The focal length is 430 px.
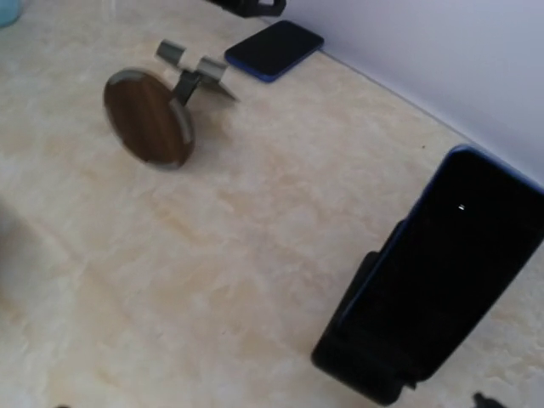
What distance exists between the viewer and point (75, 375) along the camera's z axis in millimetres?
264

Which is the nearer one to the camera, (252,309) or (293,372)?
(293,372)

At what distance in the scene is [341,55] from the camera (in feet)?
1.897

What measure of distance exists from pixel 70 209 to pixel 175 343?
144mm

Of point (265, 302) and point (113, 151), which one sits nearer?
point (265, 302)

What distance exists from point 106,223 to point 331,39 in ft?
1.316

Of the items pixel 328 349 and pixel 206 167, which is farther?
pixel 206 167

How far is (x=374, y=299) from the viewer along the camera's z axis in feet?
0.850

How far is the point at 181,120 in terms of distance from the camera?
1.070ft

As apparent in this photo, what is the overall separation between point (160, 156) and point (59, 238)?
0.355 feet

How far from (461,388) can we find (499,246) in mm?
150

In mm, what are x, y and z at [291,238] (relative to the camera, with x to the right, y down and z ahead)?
(21, 29, 365)

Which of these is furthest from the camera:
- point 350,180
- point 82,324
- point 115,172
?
point 350,180

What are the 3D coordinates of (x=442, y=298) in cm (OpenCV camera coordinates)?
(10.3, 5.6, 24.2)

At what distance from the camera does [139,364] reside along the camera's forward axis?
27.9 cm

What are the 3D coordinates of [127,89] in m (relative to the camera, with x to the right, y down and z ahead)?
(-0.111, -0.091, 0.329)

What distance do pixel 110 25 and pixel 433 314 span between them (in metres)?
0.496

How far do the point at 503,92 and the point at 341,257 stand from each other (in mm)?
301

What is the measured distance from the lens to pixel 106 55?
1.551 ft

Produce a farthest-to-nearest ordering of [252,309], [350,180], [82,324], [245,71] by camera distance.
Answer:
[245,71] > [350,180] > [252,309] > [82,324]

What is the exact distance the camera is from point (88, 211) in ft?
1.128

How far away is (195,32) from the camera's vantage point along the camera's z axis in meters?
0.532

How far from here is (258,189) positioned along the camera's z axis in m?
0.391
